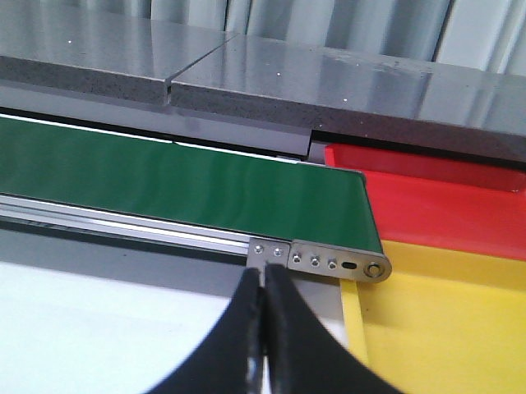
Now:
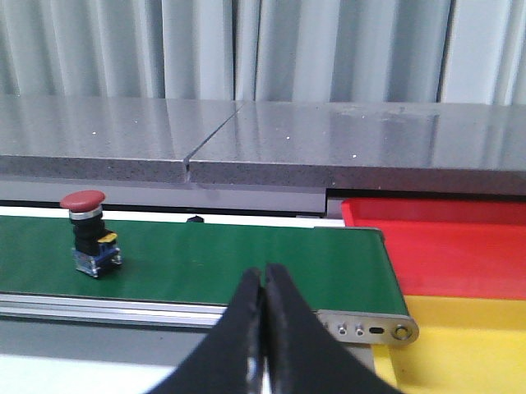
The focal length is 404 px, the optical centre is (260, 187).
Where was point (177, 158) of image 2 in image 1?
[159, 78]
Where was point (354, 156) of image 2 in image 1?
[345, 100]
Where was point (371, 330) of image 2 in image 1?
[343, 264]
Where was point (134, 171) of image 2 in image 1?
[110, 86]
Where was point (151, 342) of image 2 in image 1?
[116, 258]
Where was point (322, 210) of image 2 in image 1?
[304, 153]
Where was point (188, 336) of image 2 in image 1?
[155, 256]
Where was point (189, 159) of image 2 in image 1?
[171, 80]
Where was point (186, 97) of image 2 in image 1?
[173, 20]
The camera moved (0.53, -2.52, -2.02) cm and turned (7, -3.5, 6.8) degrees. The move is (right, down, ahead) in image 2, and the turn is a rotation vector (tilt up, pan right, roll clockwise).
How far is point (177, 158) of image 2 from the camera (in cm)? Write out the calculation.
Match in image 1: (159, 78)
Lens distortion: small
Without the rotation = (159, 78) rotated by (-7, 3.5, -6.8) degrees = (178, 141)
Shift in y = 141 - 158 = -17 px
Pixels from centre = 141 - 187 = -46 px
Depth = (focal length * move down - pixels from centre * move ahead) / shift = (404 * (-2.52) - (-46) * (-2.02)) / (-17) = (-1018.08 - 92.92) / (-17) = -1111 / (-17) = 65.4 cm
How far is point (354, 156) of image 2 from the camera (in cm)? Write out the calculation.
Match in image 1: (345, 100)
Lens distortion: small
Without the rotation = (345, 100) rotated by (-7, 3.5, -6.8) degrees = (361, 139)
Shift in y = 139 - 156 = -17 px
Pixels from centre = 139 - 187 = -48 px
Depth = (focal length * move down - pixels from centre * move ahead) / shift = (404 * (-2.52) - (-48) * (-2.02)) / (-17) = (-1018.08 - 96.96) / (-17) = -1115.04 / (-17) = 65.6 cm
